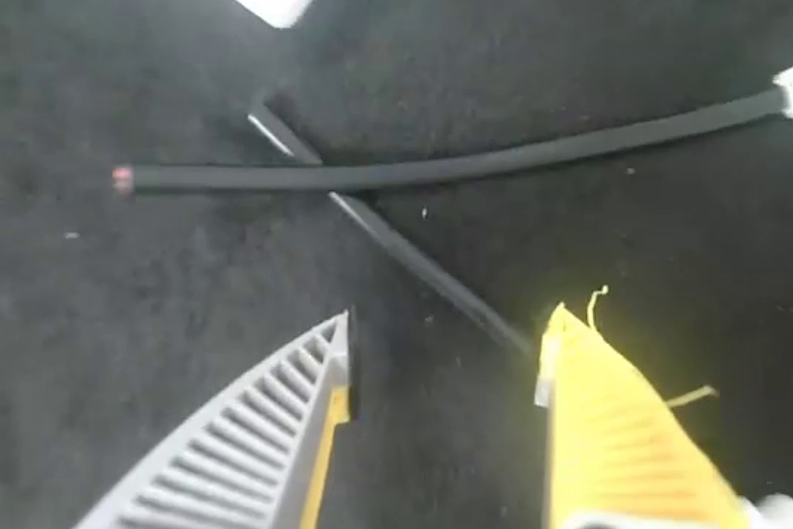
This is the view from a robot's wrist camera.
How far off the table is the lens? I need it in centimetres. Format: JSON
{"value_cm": 13.0}
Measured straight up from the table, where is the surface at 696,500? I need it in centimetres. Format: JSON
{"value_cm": 5.6}
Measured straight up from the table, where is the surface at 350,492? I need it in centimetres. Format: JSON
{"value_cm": 0.0}
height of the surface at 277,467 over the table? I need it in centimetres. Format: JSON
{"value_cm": 4.5}
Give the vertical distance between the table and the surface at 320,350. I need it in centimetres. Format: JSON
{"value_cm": 1.7}
